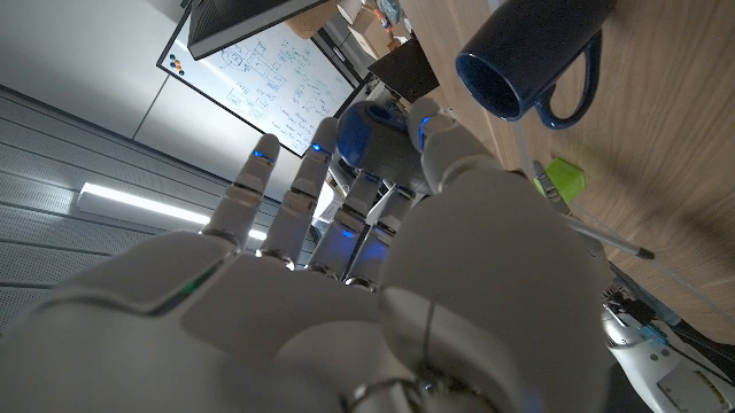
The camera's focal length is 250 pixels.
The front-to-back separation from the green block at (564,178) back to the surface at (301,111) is 1.73 m.
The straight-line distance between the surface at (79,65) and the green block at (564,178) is 2.59 m.
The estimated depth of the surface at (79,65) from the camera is 1.63 m.
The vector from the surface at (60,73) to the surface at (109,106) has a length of 0.25 m.
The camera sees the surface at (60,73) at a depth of 1.61 m.
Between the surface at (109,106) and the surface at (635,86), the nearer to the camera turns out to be the surface at (635,86).
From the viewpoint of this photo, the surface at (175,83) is 1.89 m away.
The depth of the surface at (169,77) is 1.85 m.
